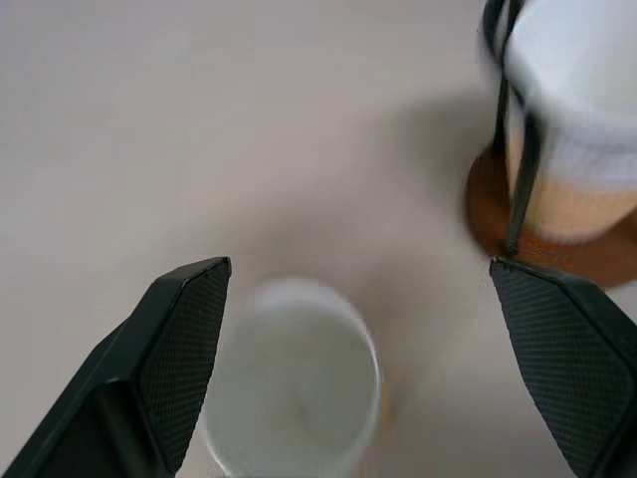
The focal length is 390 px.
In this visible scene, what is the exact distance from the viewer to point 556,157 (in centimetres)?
13.6

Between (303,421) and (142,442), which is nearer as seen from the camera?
(142,442)

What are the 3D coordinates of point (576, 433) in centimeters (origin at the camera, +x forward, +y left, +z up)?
(6.9, -4.6, -3.5)

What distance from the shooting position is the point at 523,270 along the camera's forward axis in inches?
3.50

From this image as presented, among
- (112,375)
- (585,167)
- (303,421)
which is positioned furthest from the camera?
(303,421)

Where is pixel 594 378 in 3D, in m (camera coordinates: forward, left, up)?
(0.065, -0.046, -0.023)

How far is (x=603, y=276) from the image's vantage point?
0.191 m

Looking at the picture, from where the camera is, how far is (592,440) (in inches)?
2.57

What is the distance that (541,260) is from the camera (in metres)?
0.200

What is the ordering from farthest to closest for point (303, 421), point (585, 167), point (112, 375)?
point (303, 421), point (585, 167), point (112, 375)

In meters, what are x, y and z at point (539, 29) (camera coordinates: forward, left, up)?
(0.127, -0.073, 0.070)

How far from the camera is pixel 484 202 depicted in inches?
8.75

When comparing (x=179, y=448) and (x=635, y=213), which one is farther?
(x=635, y=213)

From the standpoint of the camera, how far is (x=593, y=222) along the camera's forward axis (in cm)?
17.3

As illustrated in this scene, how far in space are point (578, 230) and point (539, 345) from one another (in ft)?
0.423

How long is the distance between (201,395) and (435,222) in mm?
186

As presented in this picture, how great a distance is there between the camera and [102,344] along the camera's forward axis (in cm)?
6.4

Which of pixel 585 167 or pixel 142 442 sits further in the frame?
pixel 585 167

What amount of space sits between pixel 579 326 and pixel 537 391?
0.071 ft

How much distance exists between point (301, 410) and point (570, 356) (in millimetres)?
139

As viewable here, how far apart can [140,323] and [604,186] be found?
15.8cm

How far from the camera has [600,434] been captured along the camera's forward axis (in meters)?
0.063
